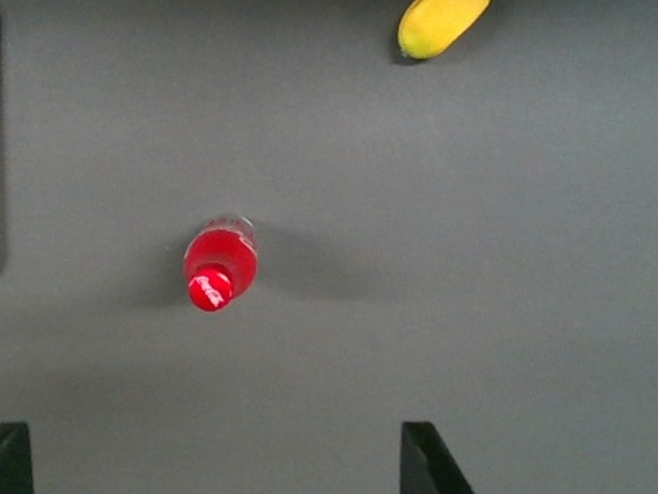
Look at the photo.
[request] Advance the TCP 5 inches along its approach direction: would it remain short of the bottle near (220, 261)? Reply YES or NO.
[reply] YES
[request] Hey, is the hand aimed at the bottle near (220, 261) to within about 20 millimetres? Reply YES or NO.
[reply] YES
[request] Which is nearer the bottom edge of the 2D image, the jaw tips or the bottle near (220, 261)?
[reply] the jaw tips
